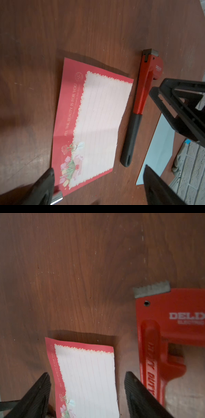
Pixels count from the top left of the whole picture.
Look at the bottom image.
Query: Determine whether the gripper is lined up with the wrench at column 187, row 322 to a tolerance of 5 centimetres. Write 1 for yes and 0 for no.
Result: 0
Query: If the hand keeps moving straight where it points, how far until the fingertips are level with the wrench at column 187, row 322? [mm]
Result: 5 millimetres
